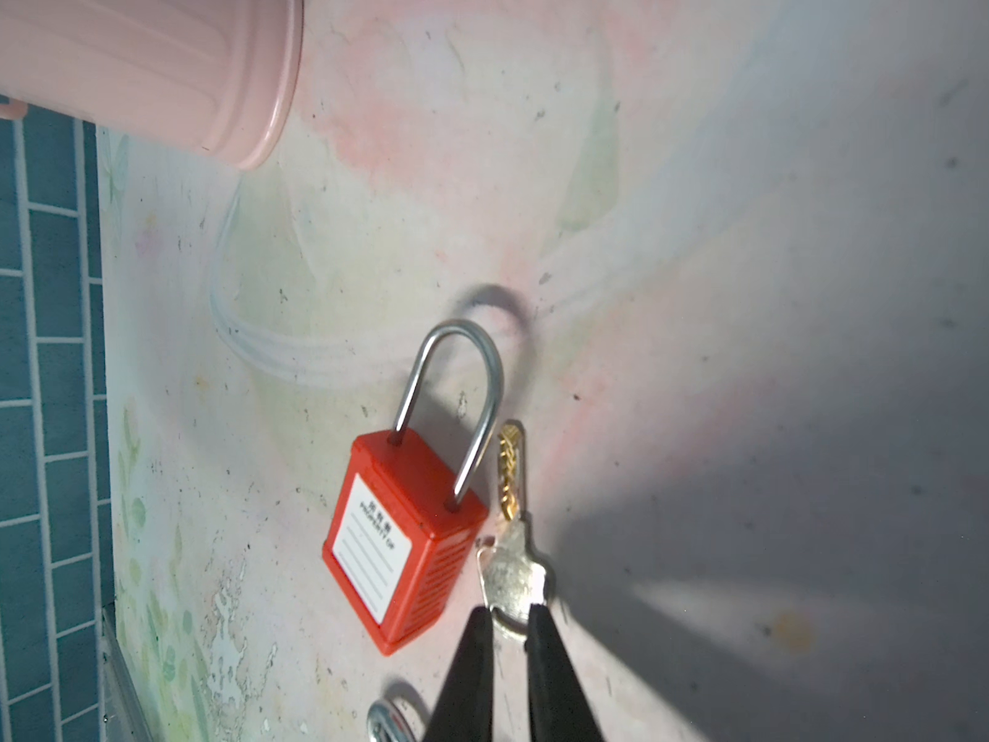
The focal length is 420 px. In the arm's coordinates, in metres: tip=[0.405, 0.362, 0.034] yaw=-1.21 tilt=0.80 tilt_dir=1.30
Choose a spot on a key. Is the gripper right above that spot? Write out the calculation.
Key: pixel (515, 578)
Spot straight below the gripper: (537, 599)
Error right in the image: about -0.007 m
Error up in the image: about 0.002 m
Image right, in the arm's axes = (cos(yaw), sin(yaw)) = (cos(-1.21), sin(-1.21)) = (0.353, -0.936)
Image up, in the arm's axes = (-sin(yaw), cos(yaw)) = (0.936, 0.353)
Move = error right * image right + error up * image up = -0.007 * (0.353, -0.936) + 0.002 * (0.936, 0.353) = (-0.001, 0.007) m
New position = tip + move = (0.405, 0.362) + (-0.001, 0.007) = (0.404, 0.369) m
Distance to move = sqrt((-0.001)^2 + 0.007^2) = 0.007 m
Lined up (within 0.02 m)? 0.007 < 0.02, so yes
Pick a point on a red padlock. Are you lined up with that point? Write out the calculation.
Red padlock: pixel (404, 529)
Spot straight below the gripper: (537, 599)
Error right in the image: about -0.026 m
Error up in the image: about 0.016 m
Image right, in the arm's axes = (cos(yaw), sin(yaw)) = (cos(-1.21), sin(-1.21)) = (0.353, -0.936)
Image up, in the arm's axes = (-sin(yaw), cos(yaw)) = (0.936, 0.353)
Move = error right * image right + error up * image up = -0.026 * (0.353, -0.936) + 0.016 * (0.936, 0.353) = (0.006, 0.030) m
New position = tip + move = (0.405, 0.362) + (0.006, 0.030) = (0.411, 0.392) m
Distance to move = sqrt(0.006^2 + 0.030^2) = 0.031 m
Lined up (within 0.02 m)? 0.031 >= 0.02, so no
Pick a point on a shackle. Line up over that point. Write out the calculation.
Shackle: pixel (466, 328)
Spot straight below the gripper: (537, 599)
Error right in the image: about -0.015 m
Error up in the image: about 0.065 m
Image right, in the arm's axes = (cos(yaw), sin(yaw)) = (cos(-1.21), sin(-1.21)) = (0.353, -0.936)
Image up, in the arm's axes = (-sin(yaw), cos(yaw)) = (0.936, 0.353)
Move = error right * image right + error up * image up = -0.015 * (0.353, -0.936) + 0.065 * (0.936, 0.353) = (0.056, 0.037) m
New position = tip + move = (0.405, 0.362) + (0.056, 0.037) = (0.461, 0.399) m
Distance to move = sqrt(0.056^2 + 0.037^2) = 0.067 m
Lined up already (within 0.02 m)? 0.067 >= 0.02, so no
